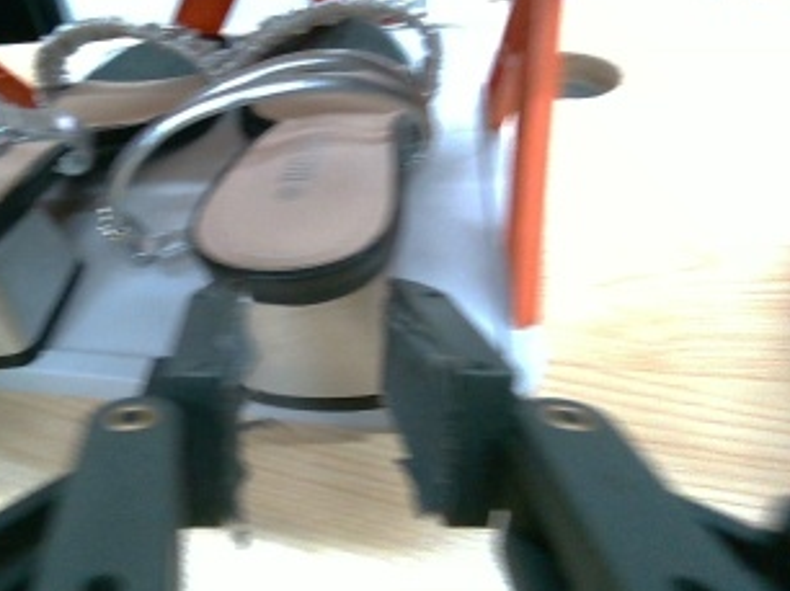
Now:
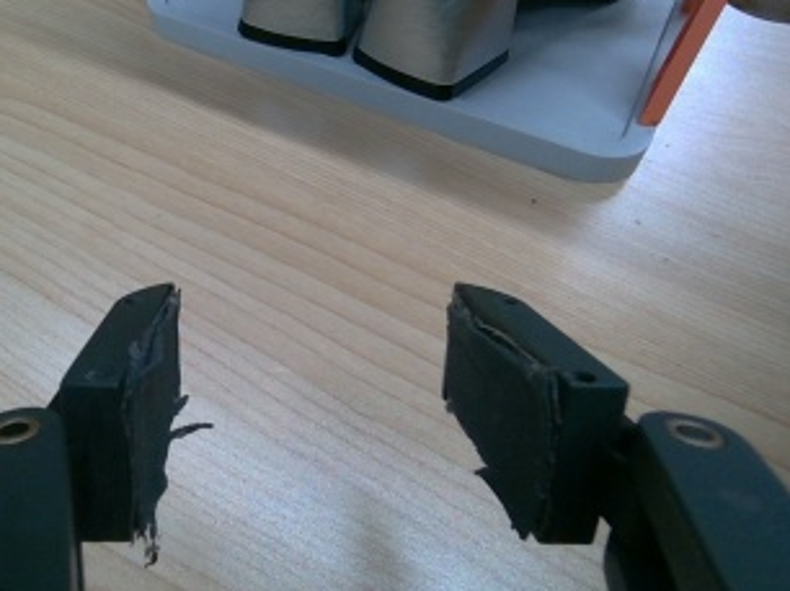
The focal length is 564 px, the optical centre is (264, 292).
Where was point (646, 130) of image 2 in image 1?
[526, 335]
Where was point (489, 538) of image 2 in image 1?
out of view
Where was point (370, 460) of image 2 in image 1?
out of view
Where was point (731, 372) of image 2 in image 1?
out of view
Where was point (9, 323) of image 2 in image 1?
out of view
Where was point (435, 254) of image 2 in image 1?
out of view
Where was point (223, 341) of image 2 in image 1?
out of view
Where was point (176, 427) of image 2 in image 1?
out of view
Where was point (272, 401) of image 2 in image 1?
out of view
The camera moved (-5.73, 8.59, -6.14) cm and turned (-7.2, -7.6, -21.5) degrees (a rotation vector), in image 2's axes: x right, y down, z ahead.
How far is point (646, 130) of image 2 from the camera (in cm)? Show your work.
In image 1: (526, 335)
Lens distortion: small
With the camera's turn undone = (526, 335) rotated by (7.2, 7.6, 21.5) degrees = (594, 379)
Shift in y = 379 - 130 = 249 px
Pixels from centre = 379 - 292 = 87 px
Depth = (focal length × move down - pixels from centre × move ahead) / shift = (564 × 8.59 - 87 × (-6.14)) / 249 = (4844.76 - (-534.18)) / 249 = 5378.94 / 249 = 21.6 cm
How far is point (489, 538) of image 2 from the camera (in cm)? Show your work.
In image 1: out of view, so can't triangulate
Estimated depth ≈ 13.6 cm
